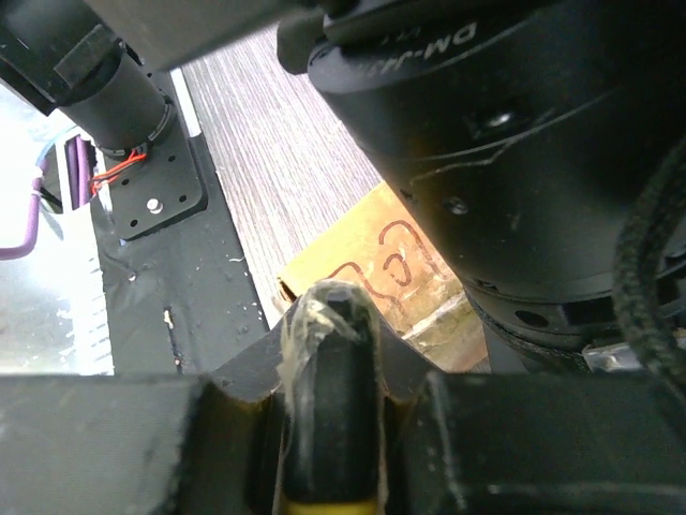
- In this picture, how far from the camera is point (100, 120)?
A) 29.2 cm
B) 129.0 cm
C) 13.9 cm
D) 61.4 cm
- A) 29.2 cm
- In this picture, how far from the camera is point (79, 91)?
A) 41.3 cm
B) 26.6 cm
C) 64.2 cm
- B) 26.6 cm
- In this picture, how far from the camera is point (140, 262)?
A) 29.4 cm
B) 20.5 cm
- A) 29.4 cm
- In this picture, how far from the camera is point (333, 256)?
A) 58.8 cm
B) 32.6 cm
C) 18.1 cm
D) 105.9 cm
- C) 18.1 cm
